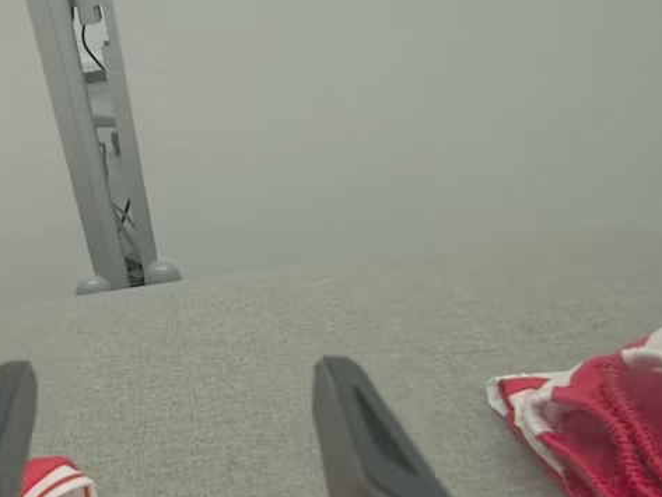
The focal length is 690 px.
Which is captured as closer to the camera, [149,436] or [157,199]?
[149,436]

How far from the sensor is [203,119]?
0.683m

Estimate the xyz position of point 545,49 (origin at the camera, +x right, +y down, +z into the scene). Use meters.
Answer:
(0.192, -0.183, 0.731)

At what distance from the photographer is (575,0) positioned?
0.718m

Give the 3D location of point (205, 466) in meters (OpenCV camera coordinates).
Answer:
(-0.049, 0.086, 0.263)

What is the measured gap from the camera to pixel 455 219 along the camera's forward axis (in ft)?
2.587

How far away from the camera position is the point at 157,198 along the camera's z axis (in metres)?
0.707

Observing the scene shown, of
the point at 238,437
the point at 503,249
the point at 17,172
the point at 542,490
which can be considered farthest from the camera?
the point at 17,172

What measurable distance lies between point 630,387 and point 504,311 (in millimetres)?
125

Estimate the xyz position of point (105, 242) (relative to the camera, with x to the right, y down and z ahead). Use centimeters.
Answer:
(-23.8, -0.8, 71.0)

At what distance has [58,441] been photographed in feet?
0.906

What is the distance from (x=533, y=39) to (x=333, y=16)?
7.53 inches

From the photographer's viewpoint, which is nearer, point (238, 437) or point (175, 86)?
point (238, 437)

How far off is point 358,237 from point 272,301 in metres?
0.379

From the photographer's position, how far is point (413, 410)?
0.298 m

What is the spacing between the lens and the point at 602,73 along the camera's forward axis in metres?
0.754

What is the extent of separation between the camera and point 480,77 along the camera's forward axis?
728 mm

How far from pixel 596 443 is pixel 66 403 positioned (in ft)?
0.709

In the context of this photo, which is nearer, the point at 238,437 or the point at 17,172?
the point at 238,437

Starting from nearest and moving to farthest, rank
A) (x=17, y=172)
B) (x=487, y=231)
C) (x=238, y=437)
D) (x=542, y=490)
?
(x=542, y=490) < (x=238, y=437) < (x=17, y=172) < (x=487, y=231)

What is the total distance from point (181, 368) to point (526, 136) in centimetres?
53.4

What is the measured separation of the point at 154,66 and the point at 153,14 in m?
0.045

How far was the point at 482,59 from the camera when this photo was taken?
0.721 m
